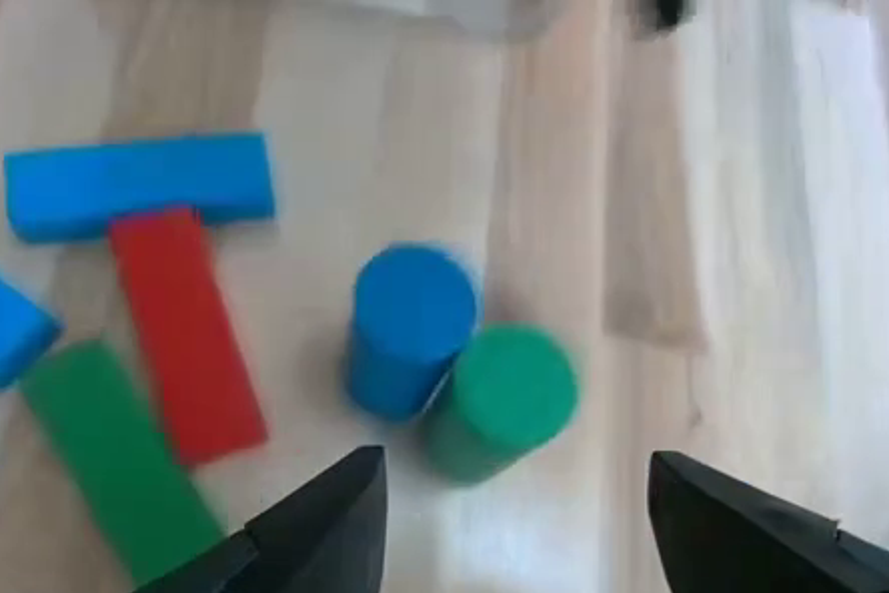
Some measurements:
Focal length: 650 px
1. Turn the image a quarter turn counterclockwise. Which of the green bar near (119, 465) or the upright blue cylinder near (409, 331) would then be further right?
the green bar
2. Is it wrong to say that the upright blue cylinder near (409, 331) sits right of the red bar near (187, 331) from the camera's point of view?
no
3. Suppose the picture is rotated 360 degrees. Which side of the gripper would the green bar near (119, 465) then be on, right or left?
left
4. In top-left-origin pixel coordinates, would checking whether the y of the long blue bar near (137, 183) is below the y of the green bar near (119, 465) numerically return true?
yes
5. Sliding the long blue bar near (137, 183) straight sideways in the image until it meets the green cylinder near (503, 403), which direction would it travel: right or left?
right
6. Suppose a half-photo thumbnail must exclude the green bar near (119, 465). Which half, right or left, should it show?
right
